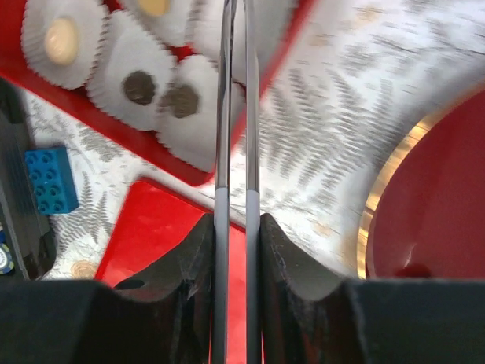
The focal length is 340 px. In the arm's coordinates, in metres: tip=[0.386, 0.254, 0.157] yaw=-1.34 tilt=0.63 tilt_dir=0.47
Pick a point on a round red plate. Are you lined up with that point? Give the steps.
Round red plate: pixel (470, 222)
Going straight down, the gripper lands at: (269, 152)
Offset right in the image ≈ 0.171 m
Offset up in the image ≈ -0.054 m
Image right, in the arm's axes = (cos(yaw), sin(yaw)) = (cos(-1.34), sin(-1.34)) = (0.229, -0.973)
Image up, in the arm's axes = (-sin(yaw), cos(yaw)) = (0.973, 0.229)
Move = offset right × image right + offset up × image up = 0.171 × (0.229, -0.973) + (-0.054) × (0.973, 0.229) = (-0.013, -0.179) m
Goal = tip + move = (0.386, 0.254) + (-0.013, -0.179) = (0.373, 0.075) m
Distance to move = √((-0.013)² + (-0.179)²) = 0.179 m
Lined up (within 0.02 m)? 0.179 ≥ 0.02, so no
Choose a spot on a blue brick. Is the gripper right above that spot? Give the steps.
Blue brick: pixel (49, 169)
Going straight down, the gripper lands at: (269, 152)
Offset right in the image ≈ -0.205 m
Offset up in the image ≈ -0.017 m
Image right, in the arm's axes = (cos(yaw), sin(yaw)) = (cos(-1.34), sin(-1.34)) = (0.229, -0.973)
Image up, in the arm's axes = (-sin(yaw), cos(yaw)) = (0.973, 0.229)
Move = offset right × image right + offset up × image up = -0.205 × (0.229, -0.973) + (-0.017) × (0.973, 0.229) = (-0.063, 0.196) m
Goal = tip + move = (0.386, 0.254) + (-0.063, 0.196) = (0.323, 0.450) m
Distance to move = √((-0.063)² + 0.196²) = 0.206 m
Lined up (within 0.02 m)? 0.206 ≥ 0.02, so no
